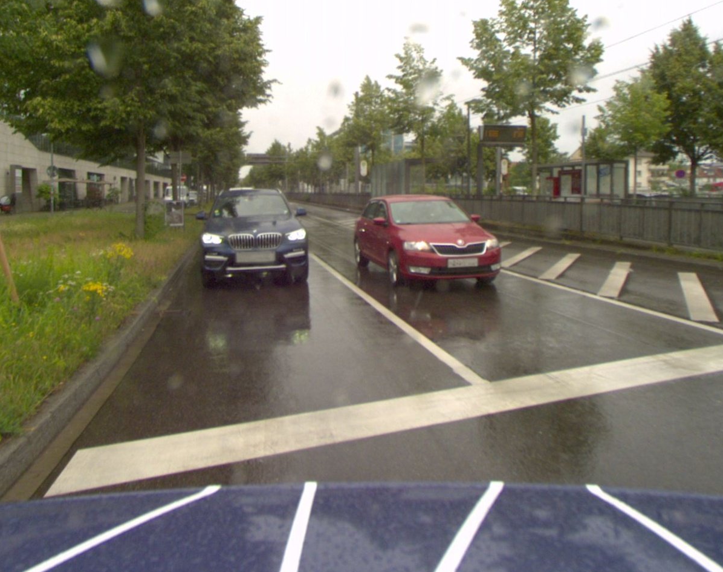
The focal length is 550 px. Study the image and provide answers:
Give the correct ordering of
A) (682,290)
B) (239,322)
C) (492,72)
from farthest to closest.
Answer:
(492,72) > (682,290) > (239,322)

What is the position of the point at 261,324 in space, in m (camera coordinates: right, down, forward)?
(-1.34, 0.47, 7.18)

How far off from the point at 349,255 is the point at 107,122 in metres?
6.42

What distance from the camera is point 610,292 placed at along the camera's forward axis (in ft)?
29.3

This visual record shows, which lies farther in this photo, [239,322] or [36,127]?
[36,127]

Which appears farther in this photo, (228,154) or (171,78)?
(228,154)

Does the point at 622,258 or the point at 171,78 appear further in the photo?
the point at 171,78

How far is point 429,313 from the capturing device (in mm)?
8218

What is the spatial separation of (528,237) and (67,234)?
1428 cm

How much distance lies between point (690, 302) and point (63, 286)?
8271 millimetres

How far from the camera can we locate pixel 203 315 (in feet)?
25.6

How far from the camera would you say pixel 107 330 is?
5589 mm

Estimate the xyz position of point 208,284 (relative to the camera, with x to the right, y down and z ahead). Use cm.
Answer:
(-259, -4, 907)

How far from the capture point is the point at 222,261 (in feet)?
28.4

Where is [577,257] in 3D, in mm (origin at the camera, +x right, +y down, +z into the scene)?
(4928, -728, 13354)

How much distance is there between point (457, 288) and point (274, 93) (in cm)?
1684

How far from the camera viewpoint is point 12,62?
15.7ft

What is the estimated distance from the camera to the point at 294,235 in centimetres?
1015

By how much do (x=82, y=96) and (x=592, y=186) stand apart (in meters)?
30.0

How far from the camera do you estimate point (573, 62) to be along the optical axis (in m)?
15.1

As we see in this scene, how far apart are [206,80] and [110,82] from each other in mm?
2637

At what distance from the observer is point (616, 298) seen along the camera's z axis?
8473 mm

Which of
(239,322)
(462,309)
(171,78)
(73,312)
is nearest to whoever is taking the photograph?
(73,312)
